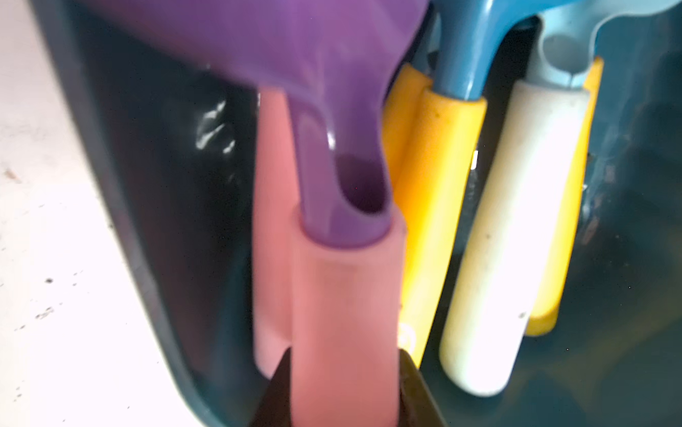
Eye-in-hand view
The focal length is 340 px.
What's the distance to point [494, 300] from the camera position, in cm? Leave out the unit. 11.4
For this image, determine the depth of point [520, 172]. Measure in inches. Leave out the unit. 3.8
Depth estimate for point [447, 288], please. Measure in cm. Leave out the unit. 14.4
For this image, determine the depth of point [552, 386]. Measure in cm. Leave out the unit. 13.5
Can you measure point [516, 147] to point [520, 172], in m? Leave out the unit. 0.007
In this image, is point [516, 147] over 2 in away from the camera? yes
